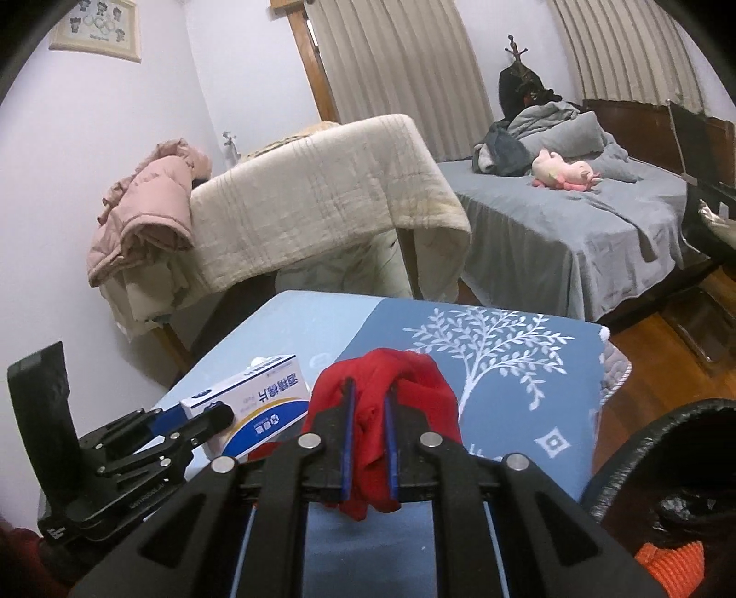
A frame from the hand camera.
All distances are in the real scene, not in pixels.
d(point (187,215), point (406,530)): 68.6 centimeters
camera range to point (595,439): 18.1 centimeters
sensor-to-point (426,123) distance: 212.7 centimeters
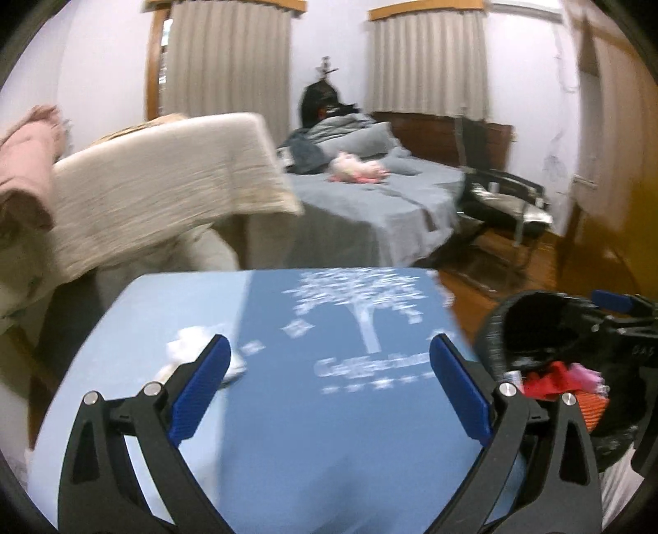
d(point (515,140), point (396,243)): 212.5 centimeters
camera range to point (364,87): 272.8 centimeters
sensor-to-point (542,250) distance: 176.5 centimeters
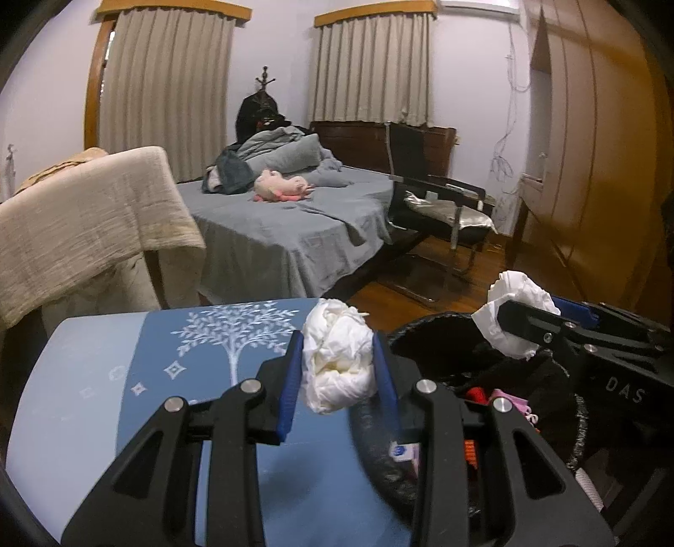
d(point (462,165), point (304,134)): 159.0 centimeters
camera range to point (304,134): 158.5 centimeters
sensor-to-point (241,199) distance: 130.6 centimeters
